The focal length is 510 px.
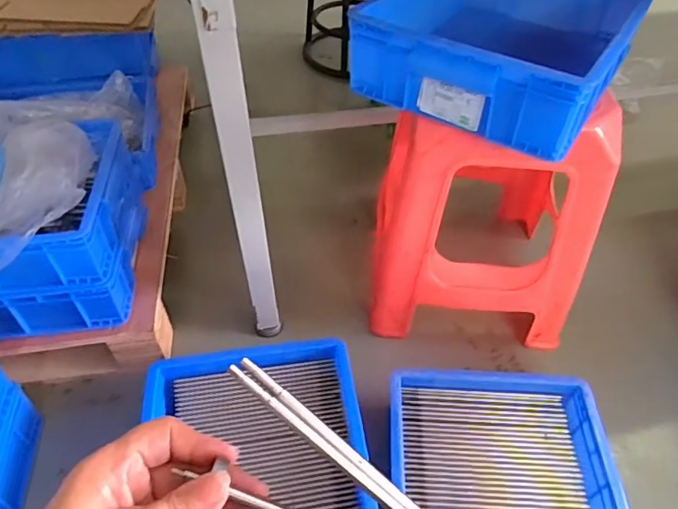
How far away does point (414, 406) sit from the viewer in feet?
2.497

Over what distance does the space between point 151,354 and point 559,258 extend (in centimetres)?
67.6

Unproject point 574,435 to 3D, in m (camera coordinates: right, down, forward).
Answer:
(0.345, 0.264, 0.743)

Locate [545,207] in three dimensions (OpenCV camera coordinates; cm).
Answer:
(43.3, -9.8, 104.1)

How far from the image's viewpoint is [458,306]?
854 mm

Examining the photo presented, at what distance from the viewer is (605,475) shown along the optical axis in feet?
2.240

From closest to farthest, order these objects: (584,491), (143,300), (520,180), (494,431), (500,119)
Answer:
(500,119) → (584,491) → (494,431) → (143,300) → (520,180)

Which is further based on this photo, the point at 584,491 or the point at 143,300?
the point at 143,300

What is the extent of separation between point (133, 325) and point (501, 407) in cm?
58.8

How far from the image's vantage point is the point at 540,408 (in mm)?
766

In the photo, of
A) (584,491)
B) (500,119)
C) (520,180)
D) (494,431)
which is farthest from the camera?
(520,180)

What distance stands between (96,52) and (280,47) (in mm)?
629

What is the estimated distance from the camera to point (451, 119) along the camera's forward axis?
0.614 metres

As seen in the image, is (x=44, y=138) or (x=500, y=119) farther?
(x=44, y=138)

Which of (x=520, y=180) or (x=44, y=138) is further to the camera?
(x=520, y=180)

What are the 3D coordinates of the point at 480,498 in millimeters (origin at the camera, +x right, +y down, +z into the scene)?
(193, 332, 700)

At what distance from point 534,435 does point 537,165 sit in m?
0.396

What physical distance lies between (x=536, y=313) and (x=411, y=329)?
21.8cm

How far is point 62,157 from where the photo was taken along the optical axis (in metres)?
0.745

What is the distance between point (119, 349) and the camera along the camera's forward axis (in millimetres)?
842

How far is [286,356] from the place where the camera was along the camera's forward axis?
31.99 inches

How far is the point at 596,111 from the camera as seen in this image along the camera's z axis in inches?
25.23

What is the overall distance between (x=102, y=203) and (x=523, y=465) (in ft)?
2.357
